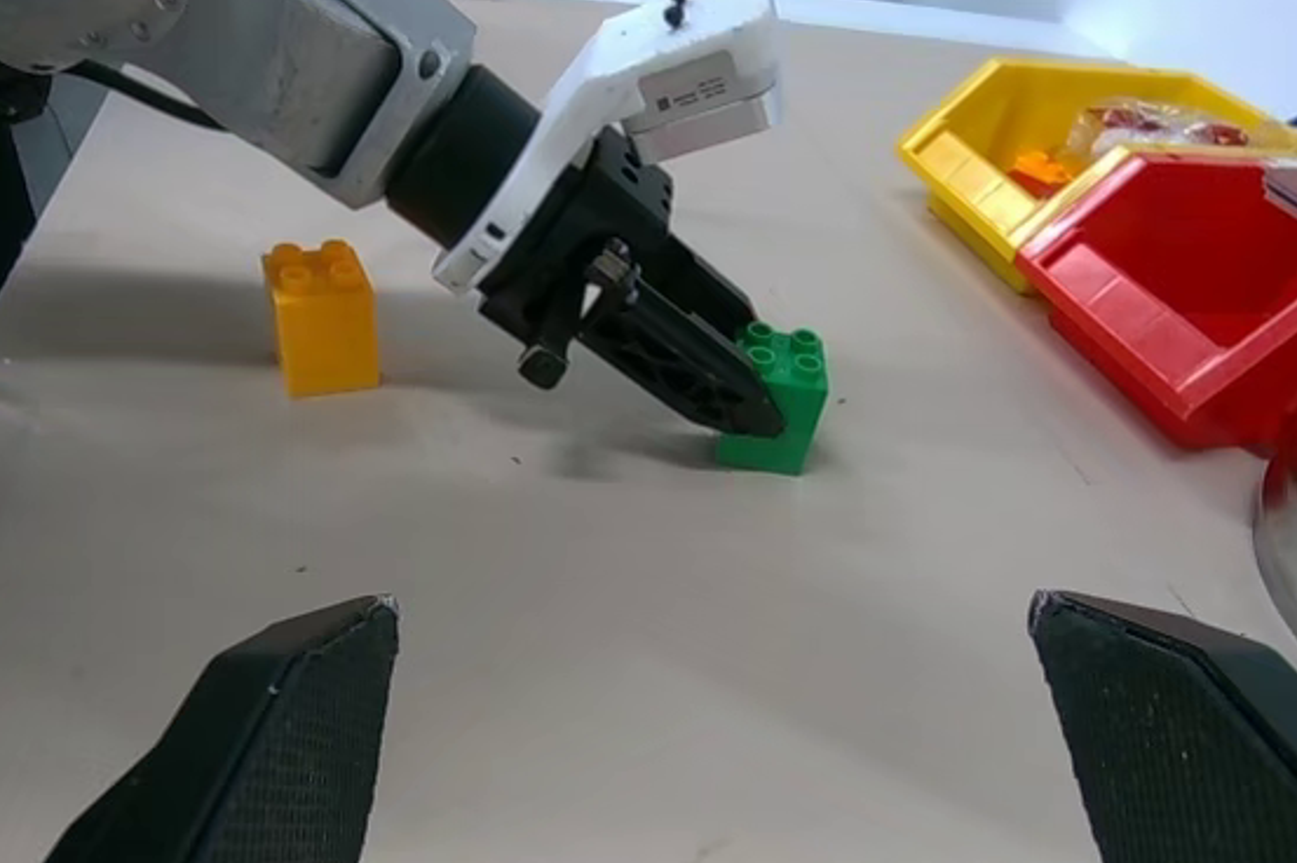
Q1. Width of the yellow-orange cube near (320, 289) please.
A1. About 2.9 cm

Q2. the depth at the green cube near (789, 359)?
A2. About 30.0 cm

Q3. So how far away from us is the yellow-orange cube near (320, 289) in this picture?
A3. About 28.3 cm

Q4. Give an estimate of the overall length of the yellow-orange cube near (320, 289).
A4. About 4.5 cm

